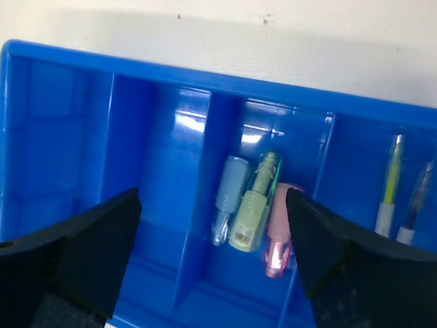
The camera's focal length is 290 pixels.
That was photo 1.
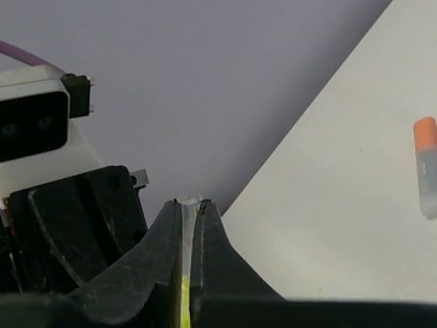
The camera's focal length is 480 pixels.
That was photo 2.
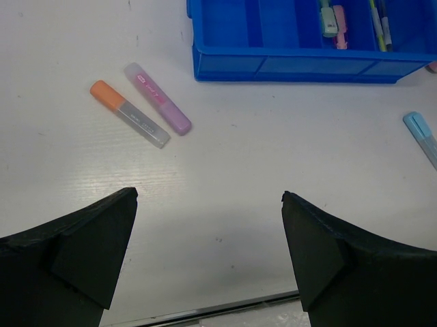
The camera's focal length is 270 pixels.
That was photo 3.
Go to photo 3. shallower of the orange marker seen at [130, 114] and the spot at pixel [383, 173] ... the orange marker seen at [130, 114]
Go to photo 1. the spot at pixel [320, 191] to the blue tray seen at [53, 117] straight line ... 0.25 m
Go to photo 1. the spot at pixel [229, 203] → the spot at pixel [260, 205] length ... 0.03 m
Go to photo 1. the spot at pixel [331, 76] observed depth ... 0.22 m
